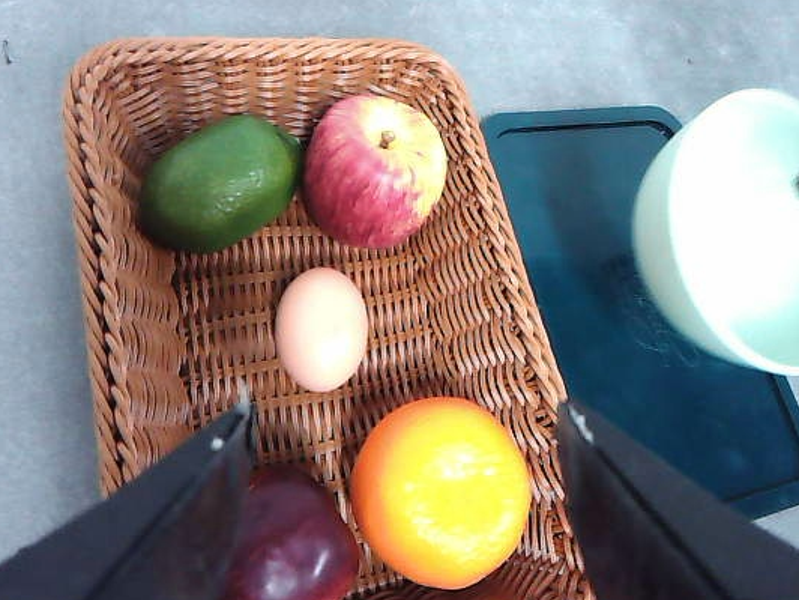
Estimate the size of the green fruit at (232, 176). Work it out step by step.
Physical size ≈ 8.2 cm
Edge pixels: (147, 233), (291, 137)
Size in pixels = sqrt((291 - 147)^2 + (233 - 137)^2) = 173 px
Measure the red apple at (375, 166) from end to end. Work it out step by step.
Physical size ≈ 7.5 cm
Edge pixels: (345, 243), (400, 104)
Size in pixels = sqrt((400 - 345)^2 + (243 - 104)^2) = 149 px
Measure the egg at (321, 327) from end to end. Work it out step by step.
Physical size ≈ 5.9 cm
Edge pixels: (321, 268), (321, 391)
Size in pixels = 391 - 268 = 123 px
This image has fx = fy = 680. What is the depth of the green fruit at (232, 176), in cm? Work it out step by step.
Depth = focal length * physical size / size in pixels = 680 * 8.2 / 173 = 32.2 cm
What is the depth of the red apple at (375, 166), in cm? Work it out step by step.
Depth = focal length * physical size / size in pixels = 680 * 7.5 / 149 = 34.2 cm
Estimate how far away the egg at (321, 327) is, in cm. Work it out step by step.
Depth = focal length * physical size / size in pixels = 680 * 5.9 / 123 = 32.6 cm
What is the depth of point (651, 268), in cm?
32.8
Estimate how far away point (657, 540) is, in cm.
8.5
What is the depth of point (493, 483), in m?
0.285
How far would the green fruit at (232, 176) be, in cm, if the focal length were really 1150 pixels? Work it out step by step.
Depth = focal length * physical size / size in pixels = 1150 * 8.2 / 173 = 54.5 cm
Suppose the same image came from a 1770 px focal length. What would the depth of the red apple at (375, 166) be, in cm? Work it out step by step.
Depth = focal length * physical size / size in pixels = 1770 * 7.5 / 149 = 89.1 cm
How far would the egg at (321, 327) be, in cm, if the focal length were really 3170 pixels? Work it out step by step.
Depth = focal length * physical size / size in pixels = 3170 * 5.9 / 123 = 152.1 cm
